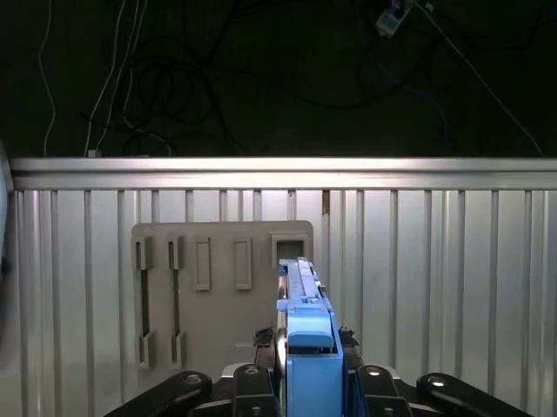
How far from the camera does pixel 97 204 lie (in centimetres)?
39.9

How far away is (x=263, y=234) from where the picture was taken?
392mm

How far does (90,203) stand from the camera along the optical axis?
0.399m

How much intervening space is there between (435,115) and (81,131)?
127.6 cm

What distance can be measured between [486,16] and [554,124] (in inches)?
18.14

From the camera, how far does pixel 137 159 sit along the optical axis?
0.398m

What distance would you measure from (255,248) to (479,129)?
1.169 metres

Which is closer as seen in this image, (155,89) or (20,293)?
(20,293)

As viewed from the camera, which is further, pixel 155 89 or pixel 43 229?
pixel 155 89

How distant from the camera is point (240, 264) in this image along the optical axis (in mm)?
386

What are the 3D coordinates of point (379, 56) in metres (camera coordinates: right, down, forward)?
(0.356, -0.554, 1.208)

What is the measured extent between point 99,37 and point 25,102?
361 millimetres

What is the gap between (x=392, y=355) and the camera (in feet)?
1.329

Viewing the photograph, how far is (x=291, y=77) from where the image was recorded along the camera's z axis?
120.8 cm

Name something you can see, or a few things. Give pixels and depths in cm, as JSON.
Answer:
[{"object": "ribbed metal worktop", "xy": [435, 261], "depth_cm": 40.3}, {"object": "grey holder plate", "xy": [222, 287], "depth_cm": 39.2}, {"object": "disk", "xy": [300, 287], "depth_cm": 18.7}]

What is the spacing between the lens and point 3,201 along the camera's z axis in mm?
366

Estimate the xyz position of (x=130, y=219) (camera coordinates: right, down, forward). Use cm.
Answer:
(-17.2, 0.8, 40.0)
